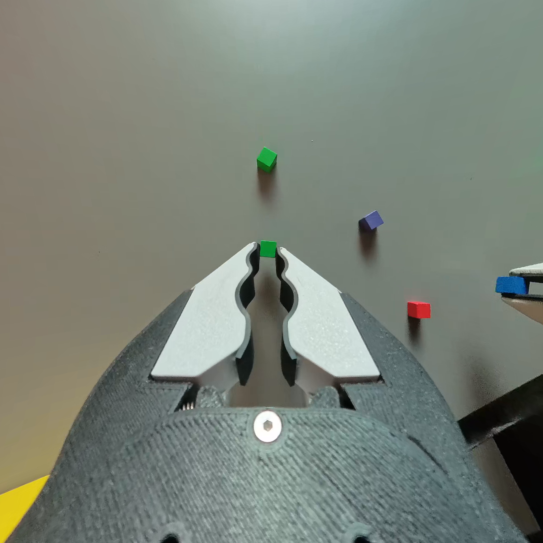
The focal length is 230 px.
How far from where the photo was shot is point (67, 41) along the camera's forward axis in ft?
0.51

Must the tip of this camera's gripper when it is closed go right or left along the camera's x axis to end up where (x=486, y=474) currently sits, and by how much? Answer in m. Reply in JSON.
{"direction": "right", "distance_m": 0.158}

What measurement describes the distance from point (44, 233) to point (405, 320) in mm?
262

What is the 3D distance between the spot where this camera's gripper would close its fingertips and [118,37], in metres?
0.18

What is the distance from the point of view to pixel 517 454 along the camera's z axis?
16.8 cm

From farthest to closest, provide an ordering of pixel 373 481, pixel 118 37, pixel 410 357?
pixel 118 37, pixel 410 357, pixel 373 481

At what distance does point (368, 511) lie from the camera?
0.129 ft

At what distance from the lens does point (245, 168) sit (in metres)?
0.16

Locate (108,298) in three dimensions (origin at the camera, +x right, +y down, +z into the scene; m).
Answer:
(-0.114, 0.019, 0.159)

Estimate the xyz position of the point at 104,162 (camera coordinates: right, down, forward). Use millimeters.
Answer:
(-116, -76, 158)

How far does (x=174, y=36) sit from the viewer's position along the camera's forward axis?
0.522ft

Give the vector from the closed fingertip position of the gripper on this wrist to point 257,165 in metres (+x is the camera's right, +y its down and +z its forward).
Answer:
(-0.010, -0.061, 0.009)

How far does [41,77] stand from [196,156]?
0.384 ft

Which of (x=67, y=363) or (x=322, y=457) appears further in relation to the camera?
(x=67, y=363)

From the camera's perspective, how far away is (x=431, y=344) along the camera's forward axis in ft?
0.55

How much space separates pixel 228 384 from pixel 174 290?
10.8 cm

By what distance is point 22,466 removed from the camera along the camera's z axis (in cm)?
15.6

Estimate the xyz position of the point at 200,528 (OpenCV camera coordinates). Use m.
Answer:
(-0.012, 0.043, 0.038)

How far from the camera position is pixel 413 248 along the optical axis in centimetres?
16.6

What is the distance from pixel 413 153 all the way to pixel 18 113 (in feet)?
0.91

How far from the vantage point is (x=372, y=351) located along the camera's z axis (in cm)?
7.1

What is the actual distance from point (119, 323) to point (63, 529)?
0.14 meters

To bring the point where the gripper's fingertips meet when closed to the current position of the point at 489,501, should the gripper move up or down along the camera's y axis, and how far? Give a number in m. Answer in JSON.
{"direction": "down", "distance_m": 0.058}

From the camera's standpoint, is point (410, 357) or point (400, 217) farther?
point (400, 217)

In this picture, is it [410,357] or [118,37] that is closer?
[410,357]

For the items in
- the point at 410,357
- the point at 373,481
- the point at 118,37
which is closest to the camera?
the point at 373,481

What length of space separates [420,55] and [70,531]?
274 millimetres
